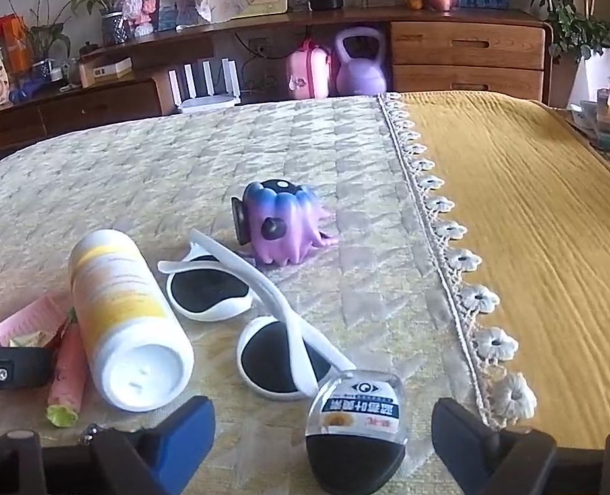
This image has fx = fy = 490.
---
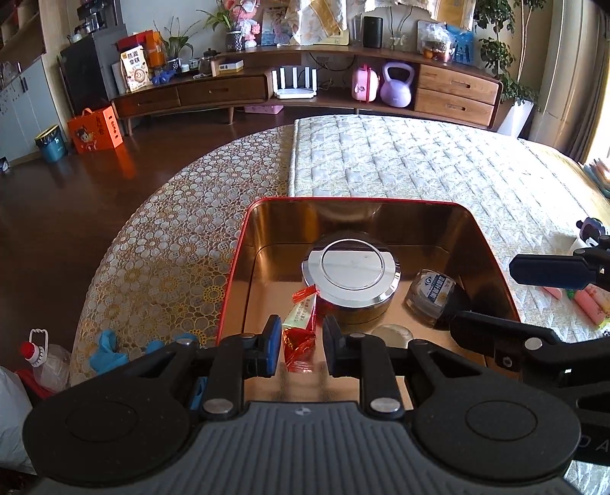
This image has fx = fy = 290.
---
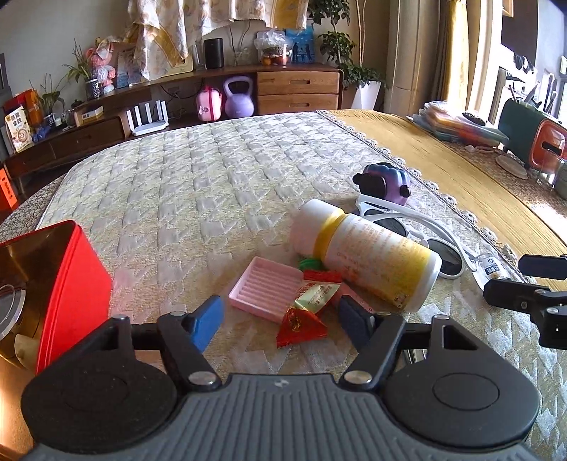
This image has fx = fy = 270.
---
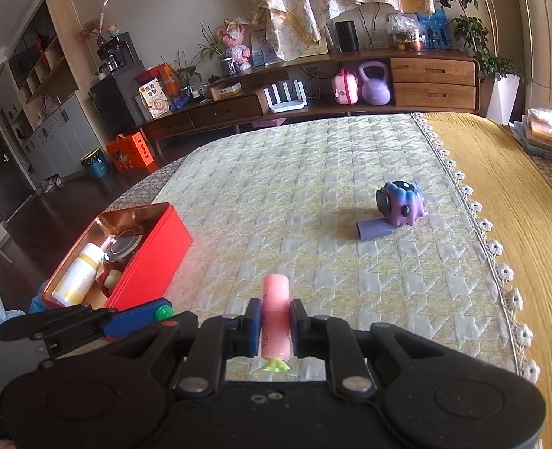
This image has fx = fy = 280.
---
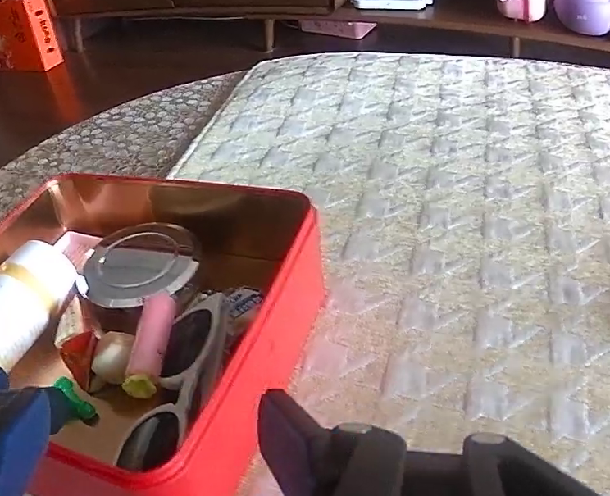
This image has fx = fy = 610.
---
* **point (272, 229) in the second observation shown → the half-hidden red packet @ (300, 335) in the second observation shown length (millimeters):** 96
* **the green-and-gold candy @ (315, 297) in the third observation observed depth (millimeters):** 157
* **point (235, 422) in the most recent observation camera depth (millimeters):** 242
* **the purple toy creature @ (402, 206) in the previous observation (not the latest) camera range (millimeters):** 257
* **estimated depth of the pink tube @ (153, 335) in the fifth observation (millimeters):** 286
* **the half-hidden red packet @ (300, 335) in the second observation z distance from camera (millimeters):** 181
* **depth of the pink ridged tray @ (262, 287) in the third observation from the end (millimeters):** 184
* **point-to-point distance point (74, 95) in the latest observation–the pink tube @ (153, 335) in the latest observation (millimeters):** 1819
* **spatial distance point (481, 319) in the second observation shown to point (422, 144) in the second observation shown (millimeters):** 382
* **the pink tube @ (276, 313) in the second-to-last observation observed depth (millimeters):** 130
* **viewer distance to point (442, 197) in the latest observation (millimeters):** 416
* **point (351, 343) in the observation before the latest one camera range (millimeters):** 75
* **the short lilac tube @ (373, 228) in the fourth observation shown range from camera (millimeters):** 278
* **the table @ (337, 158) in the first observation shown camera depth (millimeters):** 412
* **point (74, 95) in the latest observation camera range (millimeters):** 1882
